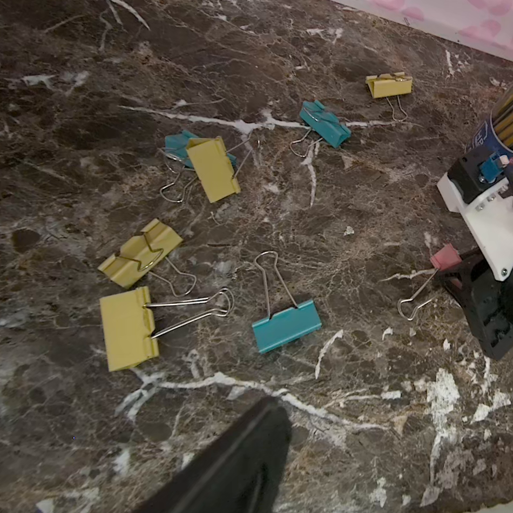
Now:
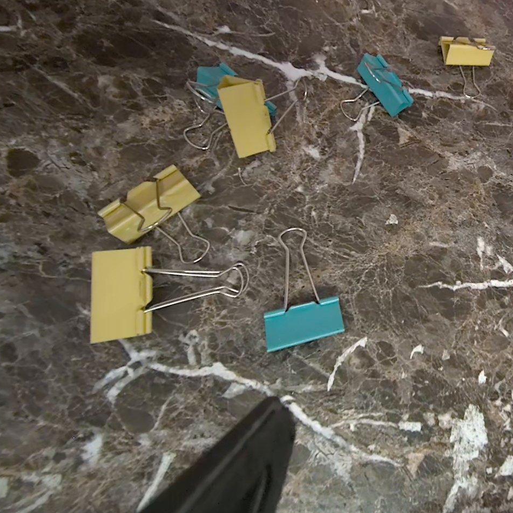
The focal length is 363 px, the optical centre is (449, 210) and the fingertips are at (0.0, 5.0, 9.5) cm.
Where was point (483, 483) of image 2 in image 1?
[461, 430]
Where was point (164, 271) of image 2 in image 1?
[162, 304]
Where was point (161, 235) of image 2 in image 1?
[153, 278]
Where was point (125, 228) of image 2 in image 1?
[125, 272]
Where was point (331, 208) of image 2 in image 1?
[295, 231]
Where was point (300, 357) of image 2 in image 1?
[288, 355]
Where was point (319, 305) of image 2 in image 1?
[297, 309]
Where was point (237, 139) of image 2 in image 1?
[207, 187]
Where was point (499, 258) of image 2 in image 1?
[445, 246]
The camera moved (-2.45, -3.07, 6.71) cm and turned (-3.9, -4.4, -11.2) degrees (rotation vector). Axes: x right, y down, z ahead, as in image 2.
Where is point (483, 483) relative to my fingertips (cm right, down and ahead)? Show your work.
In image 1: (461, 430)
Lens distortion: small
Without the rotation = (461, 430) rotated by (3.9, 4.4, 11.2) degrees = (449, 399)
Disparity in y = 399 - 483 = -84 px
Pixels from centre = 399 - 210 = 189 px
Depth = (focal length · move down - pixels from centre · move ahead) / disparity = (363 · (-3.07) - 189 · 6.71) / (-84) = (-1114.41 - 1268.19) / (-84) = -2382.6 / (-84) = 28.4 cm
Right of the camera ≈ 2.6 cm
Down from the camera ≈ 20.0 cm
From the fingertips = (right, down, depth) - fingertips = (2.6, 20.0, 28.4) - (0.0, 5.0, 9.5) = (2.6, 15.0, 18.9) cm
Would closing now pinch that exact spot? no
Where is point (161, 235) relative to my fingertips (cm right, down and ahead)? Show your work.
In image 1: (153, 278)
Lens distortion: small, but non-square pixels can throw off triangulation
Depth by eye ≈ 24.7 cm
Right of the camera = (x - centre x) · depth / focal length = (161 - 449) · 24.7 / 363 = -19.6 cm
Down from the camera = (y - centre y) · depth / focal length = (235 - 210) · 24.7 / 363 = 1.7 cm
From the fingertips = (right, down, depth) - fingertips = (-19.6, 1.7, 24.7) - (0.0, 5.0, 9.5) = (-19.6, -3.3, 15.2) cm
Would closing now pinch that exact spot? no
